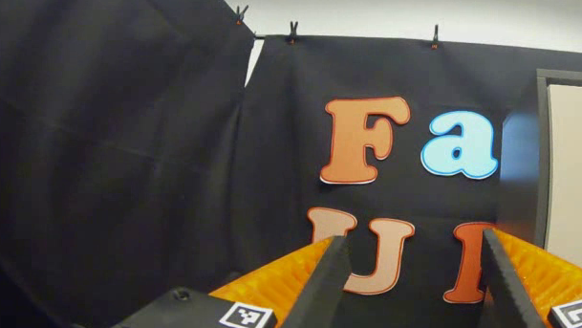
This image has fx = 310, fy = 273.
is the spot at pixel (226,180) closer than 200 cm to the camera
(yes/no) Yes
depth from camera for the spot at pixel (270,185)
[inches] That's 39.6 in.
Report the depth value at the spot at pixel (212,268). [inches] Depth: 37.1 in.
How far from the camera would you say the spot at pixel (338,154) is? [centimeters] The spot at pixel (338,154) sits about 92.0 cm away.
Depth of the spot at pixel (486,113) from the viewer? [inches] The depth is 28.7 in.
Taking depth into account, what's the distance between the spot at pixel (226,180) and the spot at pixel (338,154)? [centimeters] 38.7 cm or so.
